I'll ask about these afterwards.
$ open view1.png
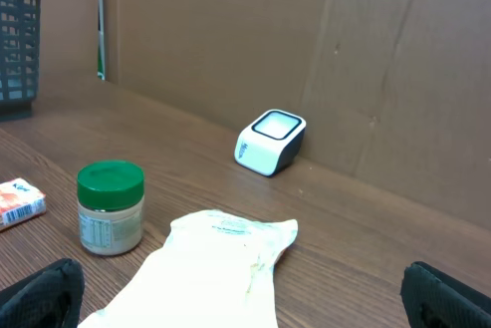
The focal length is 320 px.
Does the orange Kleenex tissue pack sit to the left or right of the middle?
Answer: left
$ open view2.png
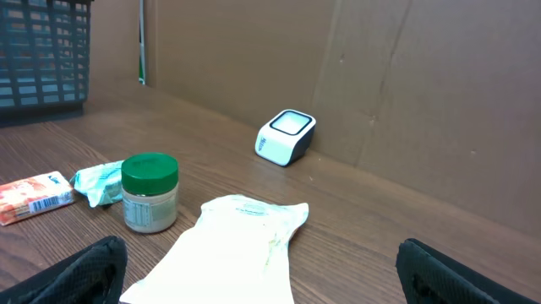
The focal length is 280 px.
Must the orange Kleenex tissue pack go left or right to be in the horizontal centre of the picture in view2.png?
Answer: right
